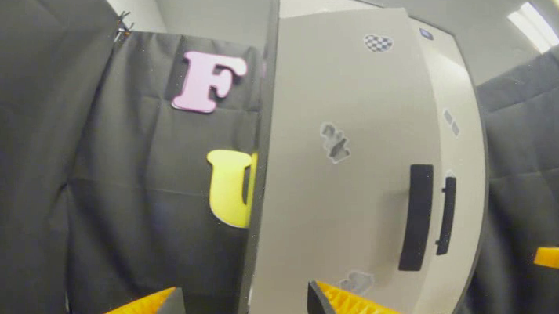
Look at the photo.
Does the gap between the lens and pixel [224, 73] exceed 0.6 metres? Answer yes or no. Yes.
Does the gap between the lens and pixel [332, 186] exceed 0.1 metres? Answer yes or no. Yes.
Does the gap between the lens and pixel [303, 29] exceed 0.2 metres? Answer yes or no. Yes.
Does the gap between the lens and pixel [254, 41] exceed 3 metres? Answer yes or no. No.
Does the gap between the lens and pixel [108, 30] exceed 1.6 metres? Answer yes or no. No.
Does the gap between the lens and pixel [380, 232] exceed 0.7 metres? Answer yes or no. No.
